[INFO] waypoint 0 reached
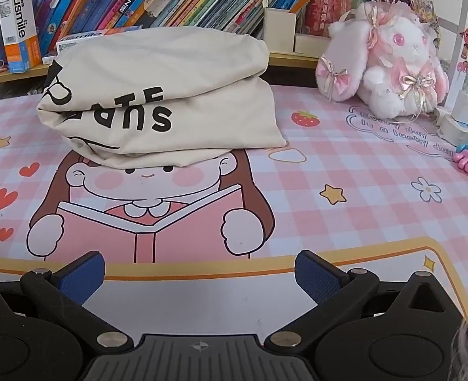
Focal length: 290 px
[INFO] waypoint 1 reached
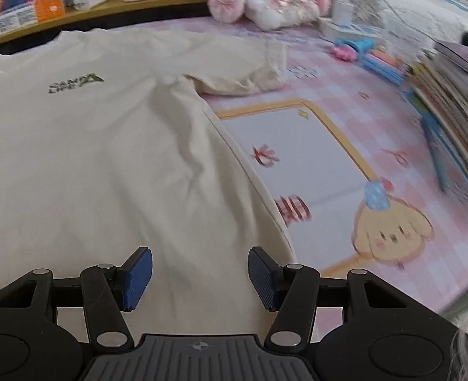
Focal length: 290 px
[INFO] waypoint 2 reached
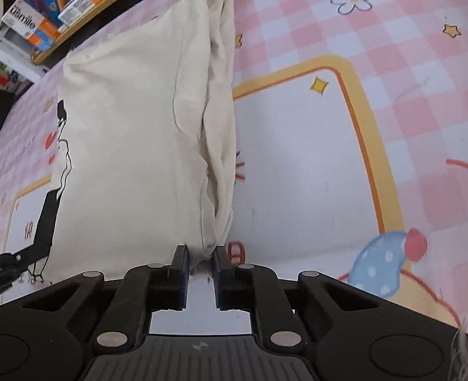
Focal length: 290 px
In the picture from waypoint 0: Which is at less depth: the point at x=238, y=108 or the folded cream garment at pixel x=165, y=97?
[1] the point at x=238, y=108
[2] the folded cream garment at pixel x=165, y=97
[2]
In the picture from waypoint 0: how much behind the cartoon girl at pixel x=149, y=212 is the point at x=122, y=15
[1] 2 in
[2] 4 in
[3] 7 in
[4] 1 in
[3]
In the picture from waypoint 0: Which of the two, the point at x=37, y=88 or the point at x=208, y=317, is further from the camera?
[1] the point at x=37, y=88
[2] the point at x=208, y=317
[1]
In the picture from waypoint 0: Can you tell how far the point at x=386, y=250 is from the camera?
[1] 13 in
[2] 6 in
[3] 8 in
[3]
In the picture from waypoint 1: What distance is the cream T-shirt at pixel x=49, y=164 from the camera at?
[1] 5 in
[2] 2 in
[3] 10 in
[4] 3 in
[3]
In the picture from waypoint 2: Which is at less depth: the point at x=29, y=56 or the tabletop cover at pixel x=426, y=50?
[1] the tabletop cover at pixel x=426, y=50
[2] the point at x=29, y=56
[1]
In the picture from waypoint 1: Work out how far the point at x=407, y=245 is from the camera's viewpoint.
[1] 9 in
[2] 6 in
[1]
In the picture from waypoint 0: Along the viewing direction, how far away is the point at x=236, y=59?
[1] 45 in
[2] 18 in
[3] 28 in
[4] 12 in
[4]
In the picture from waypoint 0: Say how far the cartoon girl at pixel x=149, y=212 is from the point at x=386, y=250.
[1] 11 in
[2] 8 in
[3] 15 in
[2]
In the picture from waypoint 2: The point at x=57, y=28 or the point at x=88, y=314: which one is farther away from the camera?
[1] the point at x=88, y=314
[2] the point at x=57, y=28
[2]
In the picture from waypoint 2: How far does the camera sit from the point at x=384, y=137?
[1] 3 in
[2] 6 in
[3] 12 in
[2]
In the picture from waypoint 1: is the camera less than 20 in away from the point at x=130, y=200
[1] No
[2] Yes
[2]
